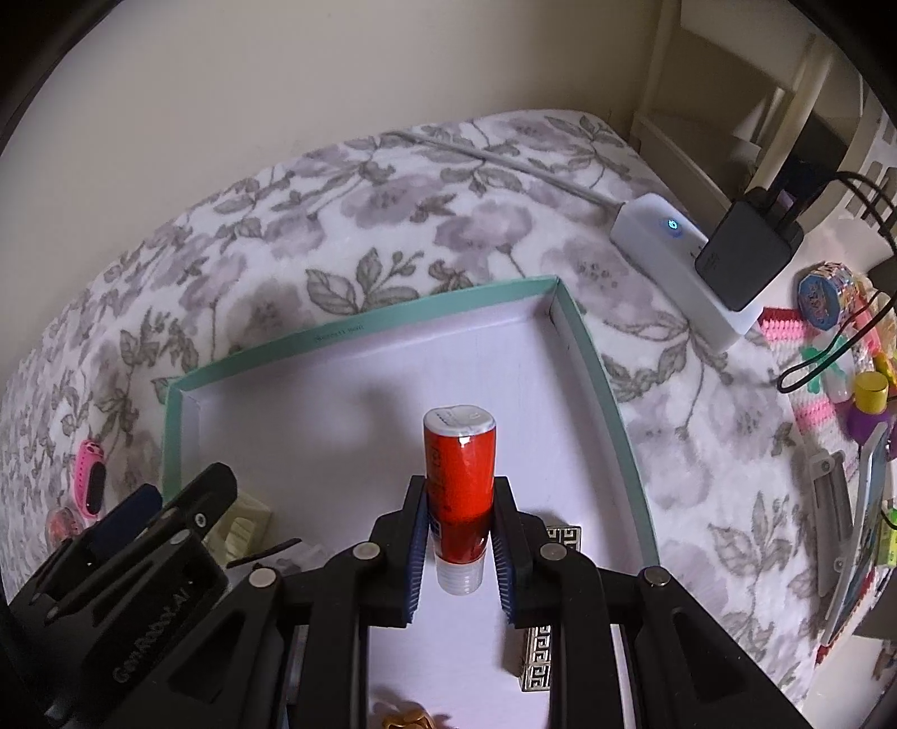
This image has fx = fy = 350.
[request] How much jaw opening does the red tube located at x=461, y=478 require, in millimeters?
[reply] 19
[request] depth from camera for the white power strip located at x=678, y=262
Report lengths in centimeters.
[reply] 17.0
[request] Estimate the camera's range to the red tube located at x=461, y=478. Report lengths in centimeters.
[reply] 9.4
